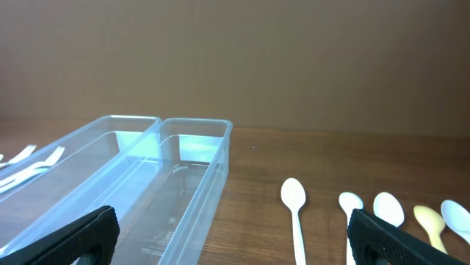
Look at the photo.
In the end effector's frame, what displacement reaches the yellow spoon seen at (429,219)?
0.266 m to the right; 0.170 m down; 0.172 m forward.
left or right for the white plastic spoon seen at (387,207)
Right.
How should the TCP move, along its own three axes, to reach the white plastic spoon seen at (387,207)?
0.220 m to the right; 0.167 m down; 0.192 m forward.
